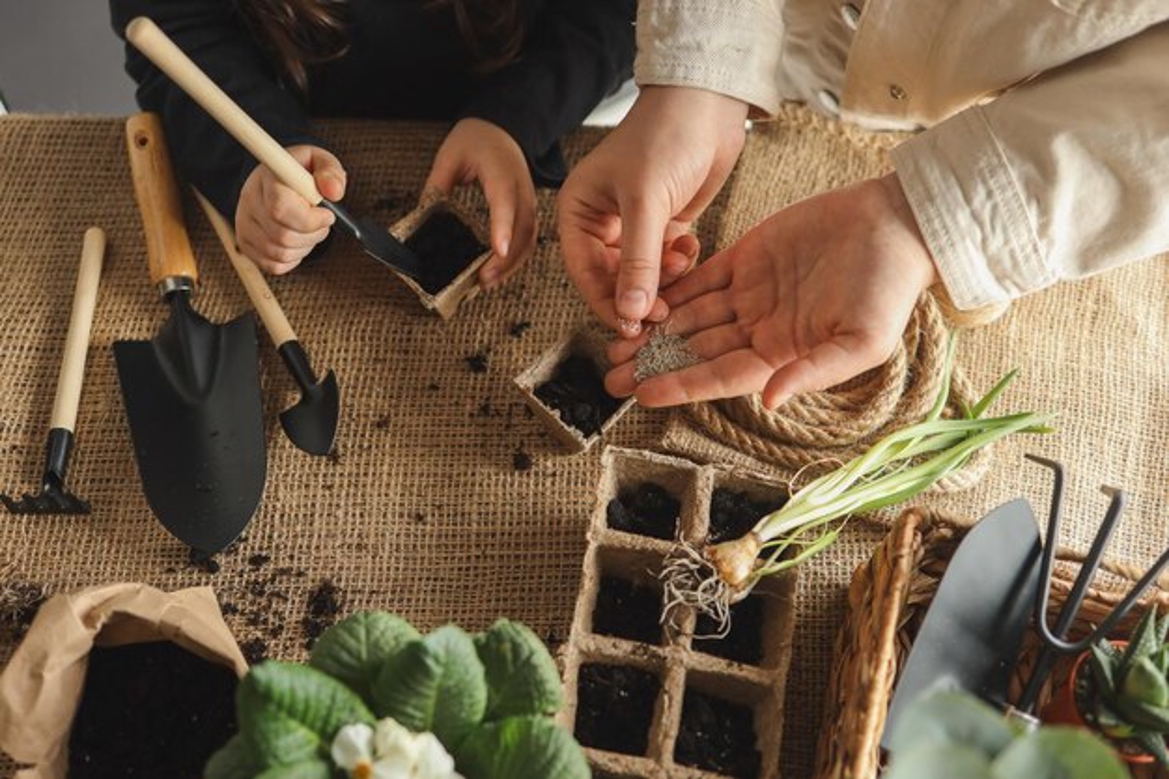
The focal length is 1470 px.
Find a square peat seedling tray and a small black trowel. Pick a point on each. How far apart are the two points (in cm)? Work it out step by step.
Square peat seedling tray: pixel (574, 389), depth ~ 90.6 cm
Small black trowel: pixel (312, 389), depth ~ 91.6 cm
Gap in the image plane ~ 16.3 cm
Depth gap = 91.6 - 90.6 = 1.0 cm
Total distance = sqrt(gap in the image plane**2 + depth gap**2) = sqrt(16.3**2 + 1.0**2) = 16.3 cm
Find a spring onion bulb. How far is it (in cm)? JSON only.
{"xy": [841, 499], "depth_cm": 85.1}
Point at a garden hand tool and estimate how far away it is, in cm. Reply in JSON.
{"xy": [189, 380], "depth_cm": 91.7}
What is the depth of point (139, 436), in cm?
90.0
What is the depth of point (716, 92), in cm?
90.7
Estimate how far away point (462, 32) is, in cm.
101.0
